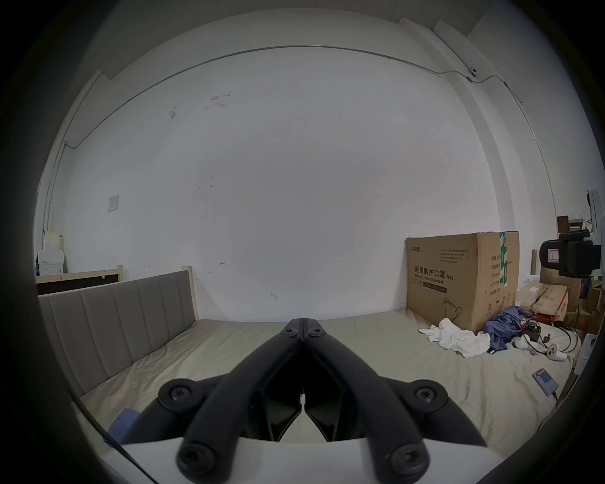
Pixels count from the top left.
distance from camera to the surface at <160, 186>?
113.1 centimetres
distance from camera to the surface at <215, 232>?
112.6 centimetres
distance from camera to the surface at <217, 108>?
115.0 centimetres
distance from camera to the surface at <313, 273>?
112.1 centimetres
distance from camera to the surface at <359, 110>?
114.2 centimetres
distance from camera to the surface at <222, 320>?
110.1 centimetres
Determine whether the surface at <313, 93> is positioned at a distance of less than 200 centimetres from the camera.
Yes
